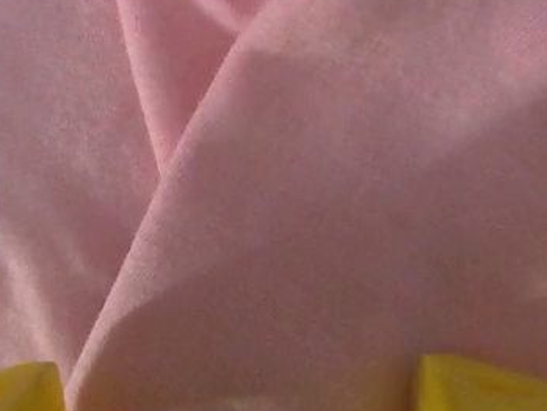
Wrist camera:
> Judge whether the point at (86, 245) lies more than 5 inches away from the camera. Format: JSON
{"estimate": false}
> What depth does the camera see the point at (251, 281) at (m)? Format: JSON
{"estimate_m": 0.089}
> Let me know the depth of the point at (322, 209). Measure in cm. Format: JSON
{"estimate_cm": 8.8}
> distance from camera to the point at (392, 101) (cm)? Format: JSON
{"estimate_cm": 8.5}
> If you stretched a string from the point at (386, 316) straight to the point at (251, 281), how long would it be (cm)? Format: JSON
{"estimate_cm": 2.0}
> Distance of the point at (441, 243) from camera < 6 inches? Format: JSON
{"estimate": true}
